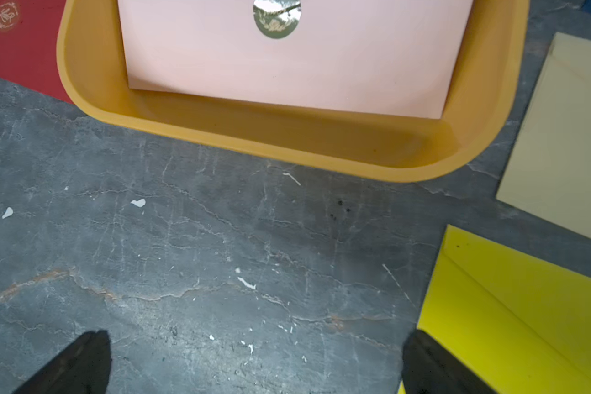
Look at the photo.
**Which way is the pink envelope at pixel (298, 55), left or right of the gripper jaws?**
right

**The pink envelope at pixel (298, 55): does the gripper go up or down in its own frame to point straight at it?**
up

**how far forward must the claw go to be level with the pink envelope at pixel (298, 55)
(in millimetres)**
around 144mm

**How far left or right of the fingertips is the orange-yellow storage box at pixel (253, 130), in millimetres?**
left by 3mm

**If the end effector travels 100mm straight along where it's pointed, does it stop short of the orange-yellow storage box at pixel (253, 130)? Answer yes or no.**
yes

